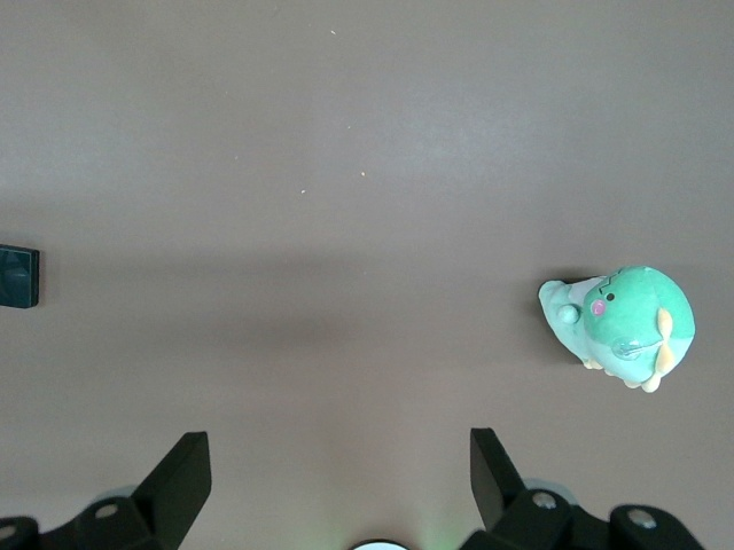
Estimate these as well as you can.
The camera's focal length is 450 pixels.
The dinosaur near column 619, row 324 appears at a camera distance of 450 mm.
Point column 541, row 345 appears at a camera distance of 626 mm.
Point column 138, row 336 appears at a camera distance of 636 mm.
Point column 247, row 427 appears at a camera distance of 658 mm.
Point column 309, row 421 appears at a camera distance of 654 mm.
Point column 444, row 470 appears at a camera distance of 665 mm.
